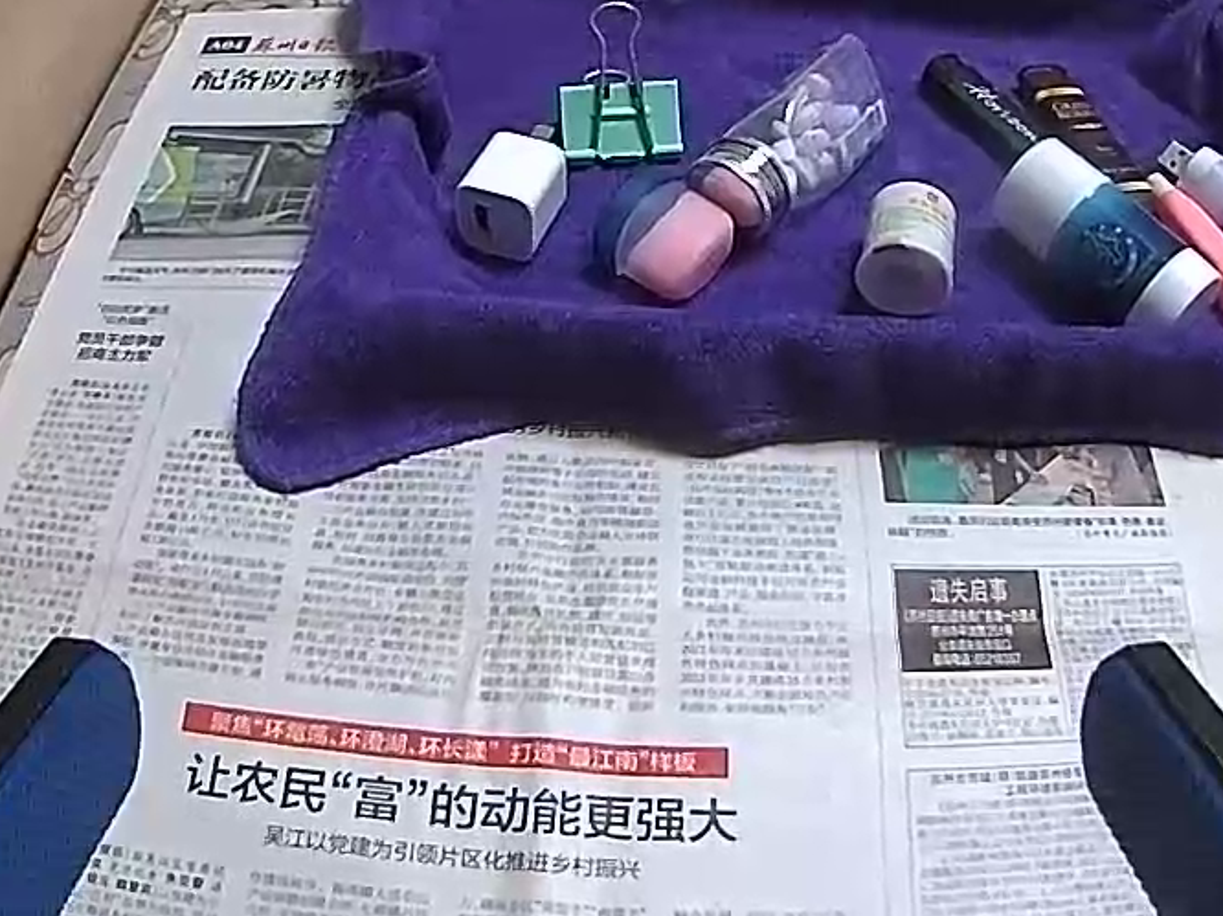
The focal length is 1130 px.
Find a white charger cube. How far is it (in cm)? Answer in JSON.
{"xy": [509, 195], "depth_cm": 33.7}
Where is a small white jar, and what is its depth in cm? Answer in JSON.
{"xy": [904, 245], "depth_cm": 32.5}
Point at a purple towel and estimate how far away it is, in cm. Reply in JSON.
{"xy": [814, 395], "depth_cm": 30.5}
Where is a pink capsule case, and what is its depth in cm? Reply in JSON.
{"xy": [669, 239], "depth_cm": 33.9}
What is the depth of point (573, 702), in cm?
26.5
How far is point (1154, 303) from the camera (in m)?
0.314
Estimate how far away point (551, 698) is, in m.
0.265
